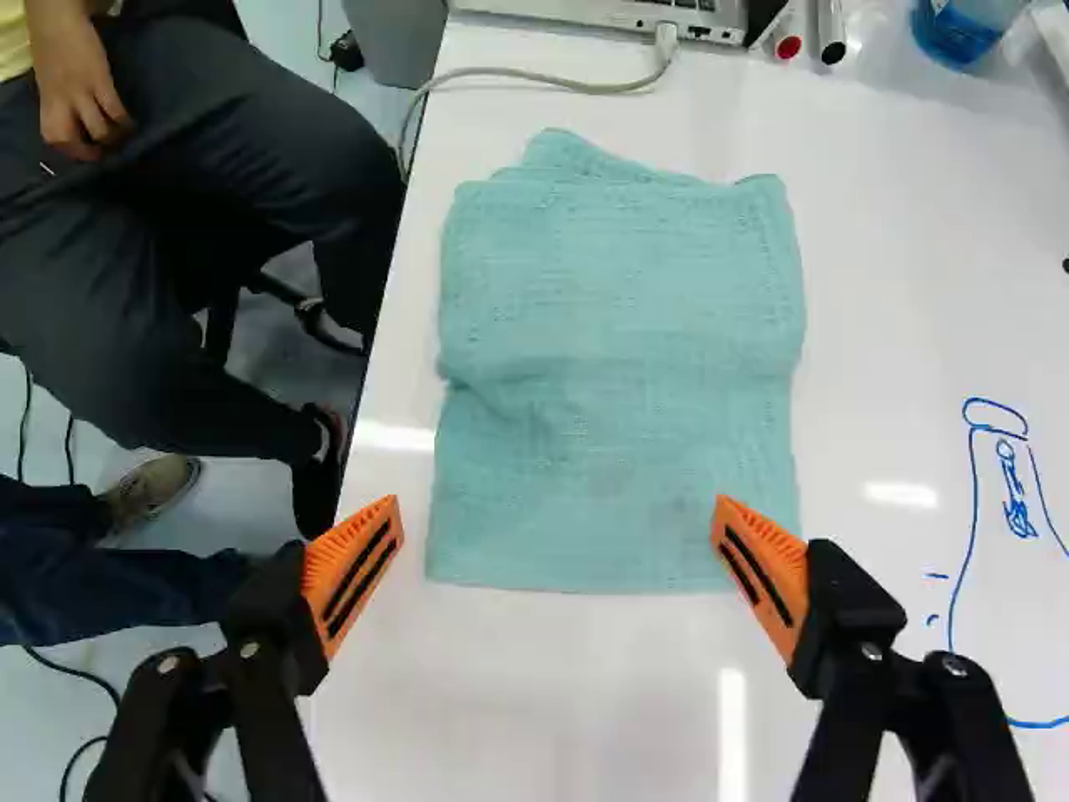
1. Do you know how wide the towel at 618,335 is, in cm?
About 17.9cm
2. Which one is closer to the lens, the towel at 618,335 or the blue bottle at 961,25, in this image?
The towel
